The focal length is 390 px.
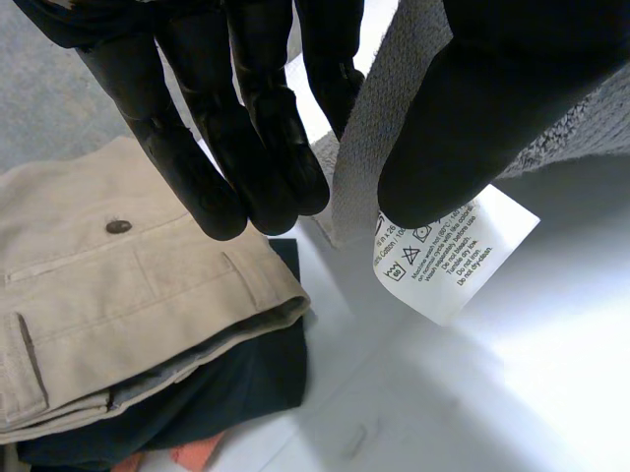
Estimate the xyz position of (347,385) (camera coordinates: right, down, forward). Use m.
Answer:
(0.019, 0.088, 0.230)

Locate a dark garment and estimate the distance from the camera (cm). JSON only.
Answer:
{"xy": [197, 402], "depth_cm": 19.8}

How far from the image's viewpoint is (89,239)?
259 mm

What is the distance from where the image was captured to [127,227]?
27.1cm

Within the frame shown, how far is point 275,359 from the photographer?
0.22 metres

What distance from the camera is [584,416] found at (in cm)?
18.6

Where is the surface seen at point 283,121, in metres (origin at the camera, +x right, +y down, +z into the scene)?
(-0.012, -0.042, 0.137)

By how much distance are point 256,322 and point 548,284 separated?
17.5 centimetres

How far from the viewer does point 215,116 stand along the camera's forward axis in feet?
0.41

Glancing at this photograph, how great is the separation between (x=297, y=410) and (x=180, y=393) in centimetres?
7.0

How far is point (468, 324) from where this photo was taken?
0.23 m

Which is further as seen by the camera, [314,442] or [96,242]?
[96,242]

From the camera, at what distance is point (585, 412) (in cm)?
18.6

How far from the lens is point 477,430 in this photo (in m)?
0.20

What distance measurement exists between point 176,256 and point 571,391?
9.21 inches

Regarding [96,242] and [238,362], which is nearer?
[238,362]

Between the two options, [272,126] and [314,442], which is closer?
[272,126]

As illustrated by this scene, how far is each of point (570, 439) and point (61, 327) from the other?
0.835 ft
